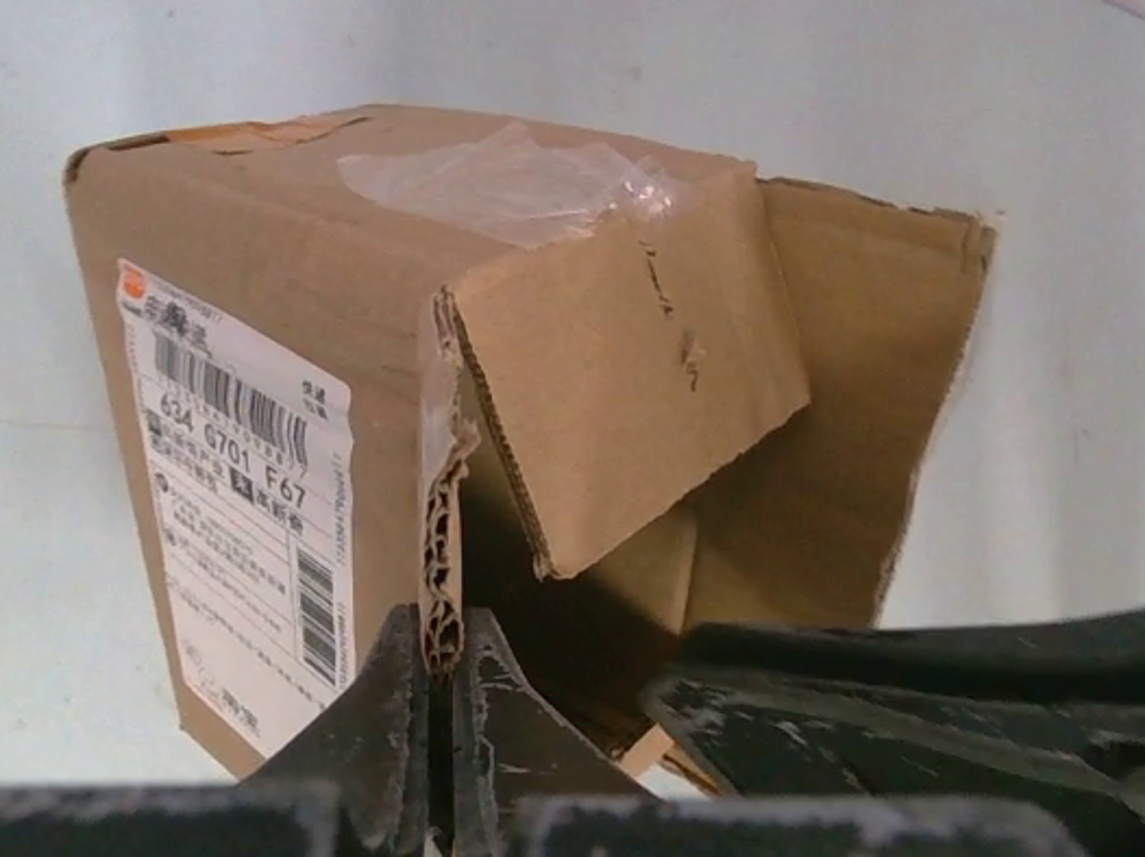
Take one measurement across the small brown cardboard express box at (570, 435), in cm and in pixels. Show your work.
Actual size ≈ 16.9 cm
Edge pixels: (120, 443), (930, 430)
Apparent size = √((930 - 120)² + (443 - 430)²) = 810 px
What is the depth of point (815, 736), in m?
0.168
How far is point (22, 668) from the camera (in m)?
0.334
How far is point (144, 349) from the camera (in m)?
0.189
